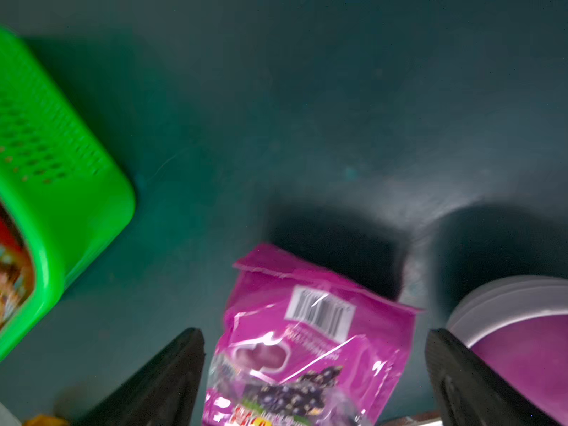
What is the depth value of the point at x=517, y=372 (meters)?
0.113 m
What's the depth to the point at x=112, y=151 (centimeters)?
25.9 cm
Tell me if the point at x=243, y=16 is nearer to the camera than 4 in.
no
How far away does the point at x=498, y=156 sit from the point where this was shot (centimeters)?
14.1 cm
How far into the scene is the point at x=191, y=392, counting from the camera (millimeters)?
97 mm
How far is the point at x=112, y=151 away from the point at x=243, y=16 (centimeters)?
18.2 cm
